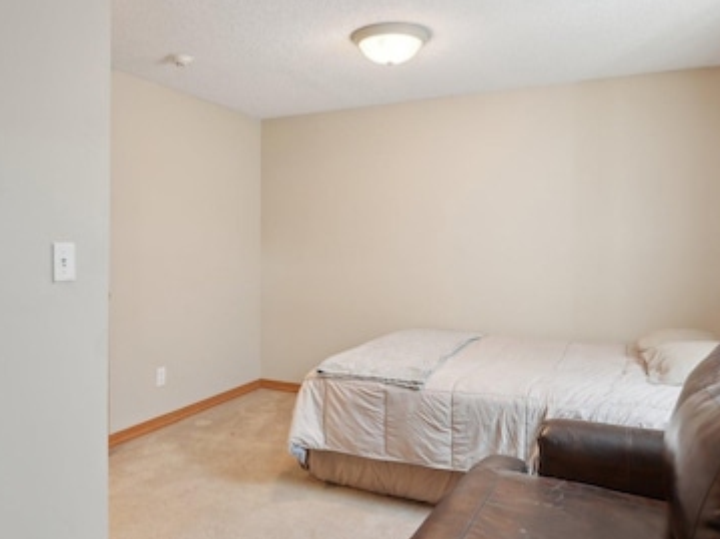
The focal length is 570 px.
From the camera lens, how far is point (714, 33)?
3.05 m

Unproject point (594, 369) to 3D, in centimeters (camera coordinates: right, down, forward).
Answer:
(120, 51, 306)

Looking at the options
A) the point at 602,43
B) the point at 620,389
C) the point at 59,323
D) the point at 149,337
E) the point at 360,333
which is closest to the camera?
the point at 59,323

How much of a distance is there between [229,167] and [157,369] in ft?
5.63

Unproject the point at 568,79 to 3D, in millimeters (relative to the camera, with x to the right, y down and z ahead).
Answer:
(1402, -1300, 3913)

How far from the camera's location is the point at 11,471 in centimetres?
167

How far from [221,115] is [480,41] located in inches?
87.6

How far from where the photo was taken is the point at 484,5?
2630 millimetres

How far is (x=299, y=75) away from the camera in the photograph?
3656 mm

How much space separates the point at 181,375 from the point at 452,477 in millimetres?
2174

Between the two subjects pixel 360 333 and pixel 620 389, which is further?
pixel 360 333

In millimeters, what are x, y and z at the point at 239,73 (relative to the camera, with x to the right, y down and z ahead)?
(-787, -1274, 3588)

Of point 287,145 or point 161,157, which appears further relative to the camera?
point 287,145

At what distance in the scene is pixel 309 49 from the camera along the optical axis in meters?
3.15

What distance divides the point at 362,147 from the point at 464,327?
1.64 metres

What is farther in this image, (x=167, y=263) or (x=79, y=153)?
(x=167, y=263)

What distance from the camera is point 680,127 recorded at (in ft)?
12.3

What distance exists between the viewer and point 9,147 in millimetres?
1613

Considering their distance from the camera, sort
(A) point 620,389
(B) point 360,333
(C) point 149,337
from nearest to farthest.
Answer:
(A) point 620,389
(C) point 149,337
(B) point 360,333

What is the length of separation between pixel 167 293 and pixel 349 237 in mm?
1539

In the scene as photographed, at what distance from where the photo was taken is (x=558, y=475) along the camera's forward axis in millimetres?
1930

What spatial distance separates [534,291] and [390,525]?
2147mm

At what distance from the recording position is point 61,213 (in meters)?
1.79
